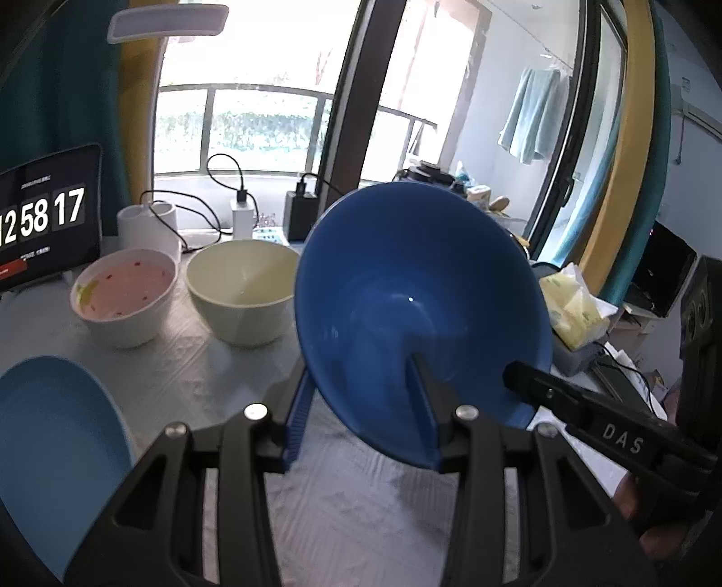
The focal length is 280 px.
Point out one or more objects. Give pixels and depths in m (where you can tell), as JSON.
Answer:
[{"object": "pale textured tablecloth", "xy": [216, 375], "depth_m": 0.206}, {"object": "deep blue plastic bowl", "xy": [419, 306], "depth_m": 0.200}, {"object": "cream ceramic bowl", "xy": [242, 289], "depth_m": 0.284}, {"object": "light blue flat plate", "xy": [54, 447]}]

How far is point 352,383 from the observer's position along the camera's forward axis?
147mm

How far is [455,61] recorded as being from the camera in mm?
1528

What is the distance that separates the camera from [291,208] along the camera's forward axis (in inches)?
13.74

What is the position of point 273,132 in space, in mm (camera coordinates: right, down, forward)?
(-508, -943, 1397)

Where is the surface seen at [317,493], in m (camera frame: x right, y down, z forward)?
(-0.028, 0.136, 0.148)

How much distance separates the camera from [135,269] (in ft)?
0.745

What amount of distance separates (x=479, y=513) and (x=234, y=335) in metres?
0.219

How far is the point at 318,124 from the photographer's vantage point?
144.5 cm

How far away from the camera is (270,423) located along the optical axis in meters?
0.076

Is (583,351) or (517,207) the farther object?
(517,207)

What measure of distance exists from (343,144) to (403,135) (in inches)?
67.53

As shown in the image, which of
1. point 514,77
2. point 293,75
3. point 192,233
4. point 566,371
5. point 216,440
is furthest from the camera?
point 514,77

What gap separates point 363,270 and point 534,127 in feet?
5.773

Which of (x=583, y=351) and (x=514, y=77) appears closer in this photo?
(x=583, y=351)

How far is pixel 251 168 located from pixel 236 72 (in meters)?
0.626

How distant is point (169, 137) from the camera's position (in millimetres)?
1143

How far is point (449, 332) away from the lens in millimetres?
195
